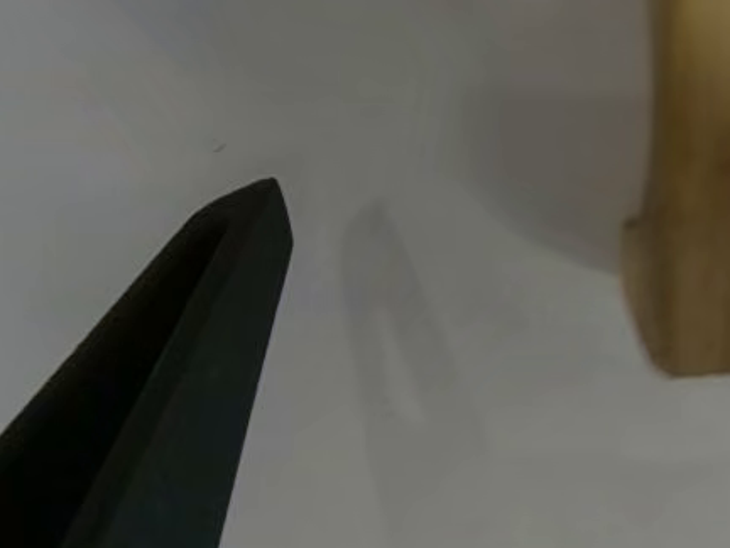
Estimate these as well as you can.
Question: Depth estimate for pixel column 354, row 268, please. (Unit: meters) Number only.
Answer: 0.162

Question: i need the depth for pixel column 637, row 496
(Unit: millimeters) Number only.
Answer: 179

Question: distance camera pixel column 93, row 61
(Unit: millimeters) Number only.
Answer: 151

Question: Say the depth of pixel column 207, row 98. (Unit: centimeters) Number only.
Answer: 15.2

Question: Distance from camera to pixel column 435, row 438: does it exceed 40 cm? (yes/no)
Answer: no

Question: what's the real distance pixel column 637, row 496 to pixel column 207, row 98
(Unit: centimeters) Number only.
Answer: 9.3

